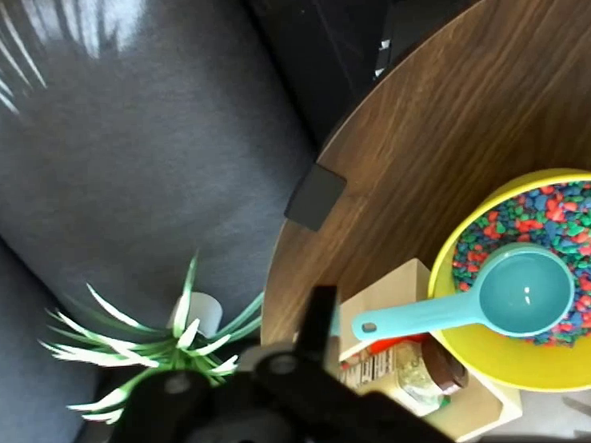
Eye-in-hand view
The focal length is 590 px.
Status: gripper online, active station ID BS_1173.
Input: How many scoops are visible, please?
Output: One scoop
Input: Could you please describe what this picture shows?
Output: A wooden table with a curved edge holds a yellow bowl of colourful pebbles with a teal scoop on top, next to a light wooden box containing a jar, with a green plant and a dark grey surface to the left.
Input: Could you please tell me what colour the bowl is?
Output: The bowl is yellow.
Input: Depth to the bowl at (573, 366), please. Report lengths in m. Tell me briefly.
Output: The distance from the camera to the bowl at (573, 366) is 0.392 m.
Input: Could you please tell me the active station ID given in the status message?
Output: BS_1173
